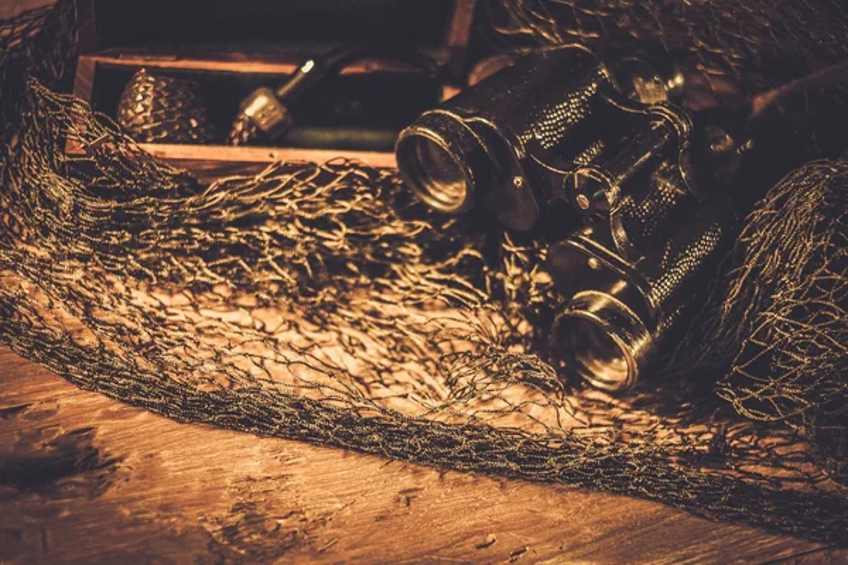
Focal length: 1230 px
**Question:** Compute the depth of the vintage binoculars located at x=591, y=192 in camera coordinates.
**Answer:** Looks like 53.7 cm.

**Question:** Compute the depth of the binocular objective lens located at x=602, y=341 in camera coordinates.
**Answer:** Looks like 55.5 cm.

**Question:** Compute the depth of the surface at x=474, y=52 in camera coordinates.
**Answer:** Looks like 63.9 cm.

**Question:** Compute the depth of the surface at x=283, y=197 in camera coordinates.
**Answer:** Looks like 58.5 cm.

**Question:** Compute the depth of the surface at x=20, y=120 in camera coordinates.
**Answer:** Looks like 59.4 cm.

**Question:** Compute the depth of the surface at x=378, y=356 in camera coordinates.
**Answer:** Looks like 57.0 cm.

